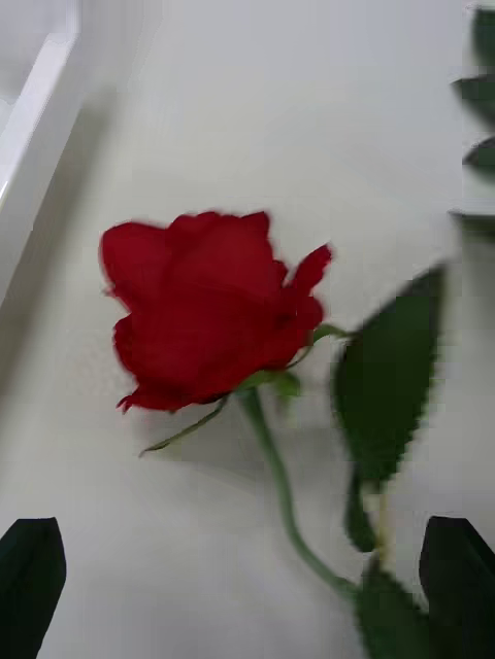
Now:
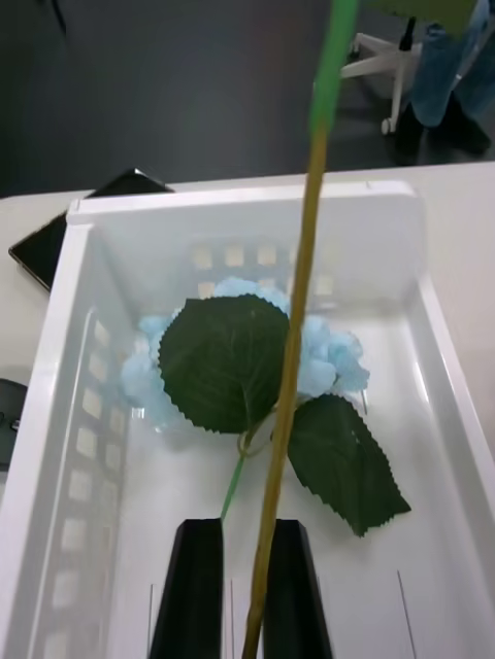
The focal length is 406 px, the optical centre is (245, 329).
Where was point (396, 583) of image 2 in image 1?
out of view
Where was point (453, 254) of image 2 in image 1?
[233, 37]
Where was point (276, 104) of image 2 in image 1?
out of view
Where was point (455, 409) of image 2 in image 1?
out of view
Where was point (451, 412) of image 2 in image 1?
out of view
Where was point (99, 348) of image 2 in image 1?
out of view
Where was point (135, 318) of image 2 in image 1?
out of view
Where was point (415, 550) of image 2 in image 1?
out of view
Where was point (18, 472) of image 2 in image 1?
out of view
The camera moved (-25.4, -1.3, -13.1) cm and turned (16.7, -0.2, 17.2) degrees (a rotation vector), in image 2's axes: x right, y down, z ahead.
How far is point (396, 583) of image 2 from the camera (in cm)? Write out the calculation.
Same point in image 1: out of view, so can't triangulate
Depth by eye ≈ 25.8 cm
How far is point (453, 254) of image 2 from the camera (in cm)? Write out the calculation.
Same point in image 1: (233, 37)
Lens distortion: too large to triangulate
Depth by eye ≈ 40.4 cm
